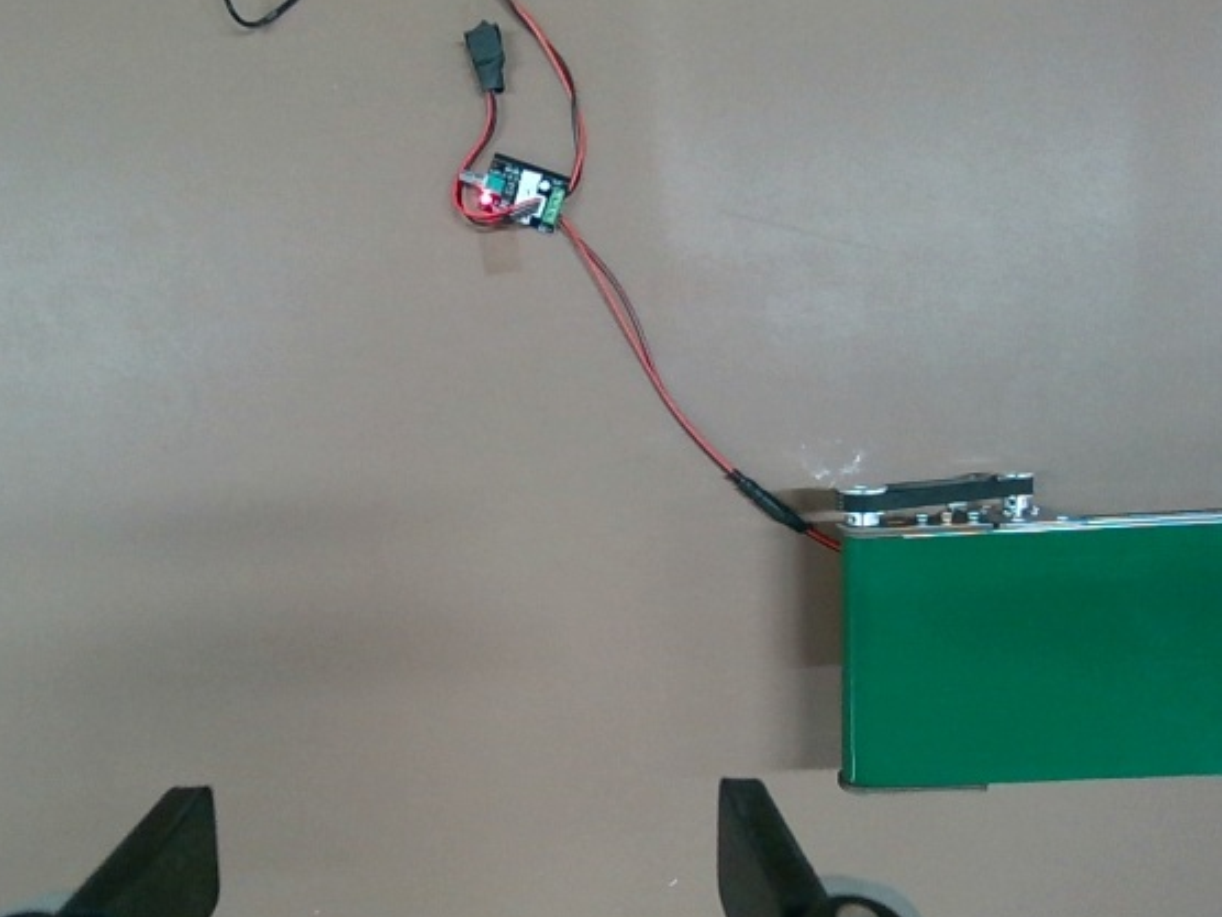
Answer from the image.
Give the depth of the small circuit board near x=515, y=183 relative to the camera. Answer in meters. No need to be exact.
0.51
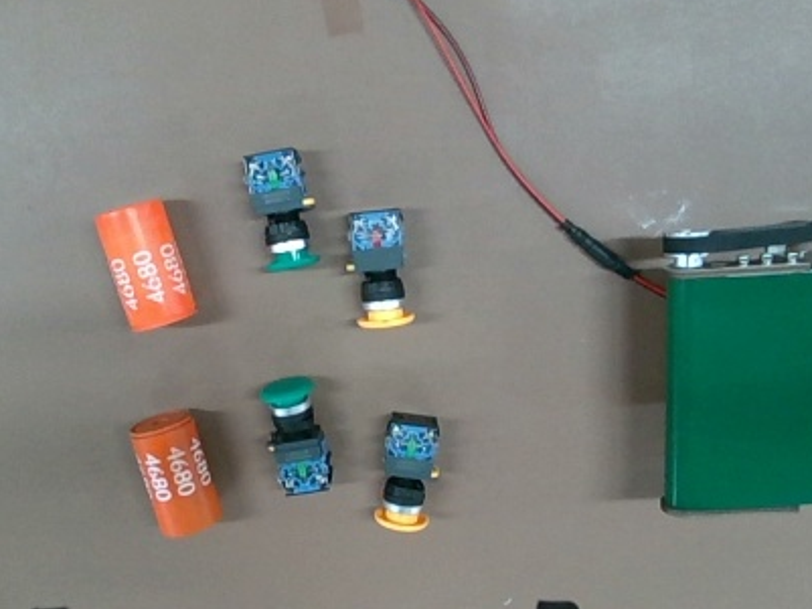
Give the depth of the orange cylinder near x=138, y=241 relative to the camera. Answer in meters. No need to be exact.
0.51
